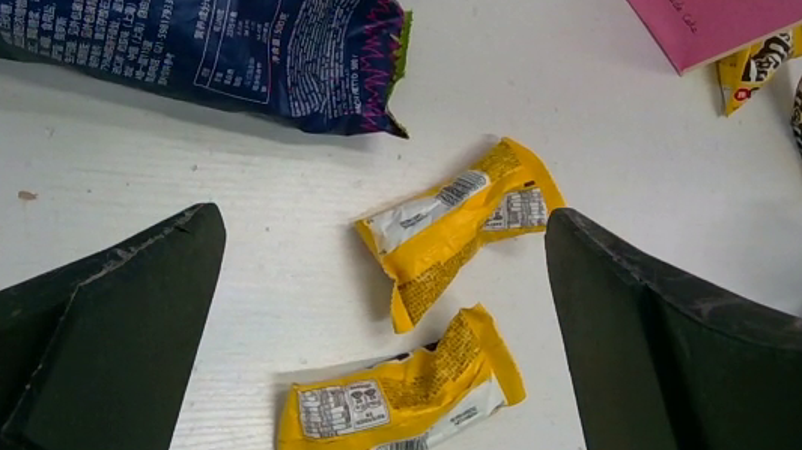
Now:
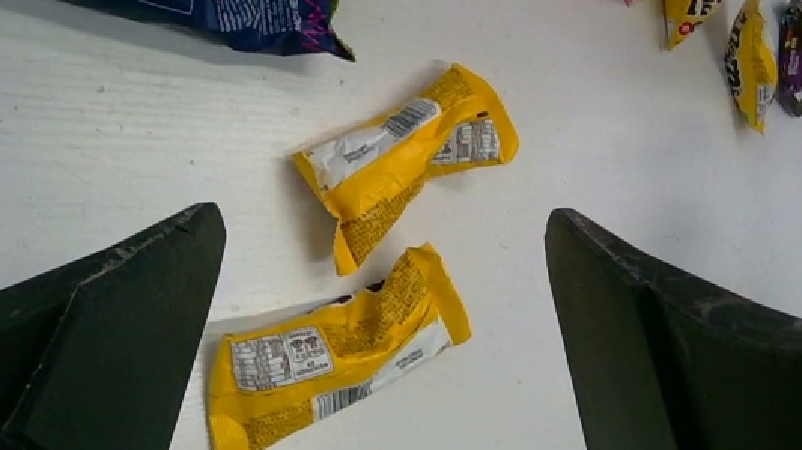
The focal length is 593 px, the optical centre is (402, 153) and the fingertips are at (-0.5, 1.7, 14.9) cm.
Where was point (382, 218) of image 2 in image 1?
[436, 281]
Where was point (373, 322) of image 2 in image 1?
[429, 379]
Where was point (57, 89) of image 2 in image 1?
[161, 168]
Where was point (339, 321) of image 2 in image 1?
[397, 376]
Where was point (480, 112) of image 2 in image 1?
[528, 181]
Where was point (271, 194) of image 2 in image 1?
[336, 258]
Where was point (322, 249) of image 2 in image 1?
[382, 308]
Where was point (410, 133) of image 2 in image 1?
[461, 202]
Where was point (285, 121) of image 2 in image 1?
[348, 192]
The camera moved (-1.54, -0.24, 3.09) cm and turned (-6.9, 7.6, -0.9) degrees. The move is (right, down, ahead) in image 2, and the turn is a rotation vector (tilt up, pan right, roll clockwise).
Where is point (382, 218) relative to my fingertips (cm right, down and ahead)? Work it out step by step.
Match in image 1: (436, 281)
Lens distortion: small
Without the rotation = (436, 281) rotated by (6.9, -7.6, 0.9) degrees = (356, 208)
Shift in x = 356 - 382 = -26 px
Pixels from centre = 356 - 402 = -46 px
Depth = (focal length · move right - pixels from centre · move ahead) / shift = (593 · (-1.54) - (-46) · 3.09) / (-26) = (-913.22 - (-142.14)) / (-26) = -771.08 / (-26) = 29.7 cm
Right of the camera = (x - centre x) · depth / focal length = (382 - 402) · 29.7 / 593 = -1.0 cm
Down from the camera = (y - centre y) · depth / focal length = (218 - 153) · 29.7 / 593 = 3.3 cm
Offset = (right, down, depth) - fingertips = (-1.0, 3.3, 29.7) - (-0.5, 1.7, 14.9) = (-0.5, 1.6, 14.8) cm
Would the fingertips close on that exact spot? no
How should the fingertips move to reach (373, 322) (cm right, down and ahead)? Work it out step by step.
Match in image 1: (429, 379)
Lens distortion: small
Without the rotation = (429, 379) rotated by (6.9, -7.6, 0.9) degrees = (348, 301)
Shift in x = 348 - 373 = -25 px
Pixels from centre = 348 - 402 = -54 px
Depth = (focal length · move right - pixels from centre · move ahead) / shift = (593 · (-1.54) - (-54) · 3.09) / (-25) = (-913.22 - (-166.86)) / (-25) = -746.36 / (-25) = 29.9 cm
Right of the camera = (x - centre x) · depth / focal length = (373 - 402) · 29.9 / 593 = -1.5 cm
Down from the camera = (y - centre y) · depth / focal length = (322 - 153) · 29.9 / 593 = 8.5 cm
Offset = (right, down, depth) - fingertips = (-1.5, 8.5, 29.9) - (-0.5, 1.7, 14.9) = (-1.0, 6.8, 15.0) cm
Would the fingertips close on that exact spot? no
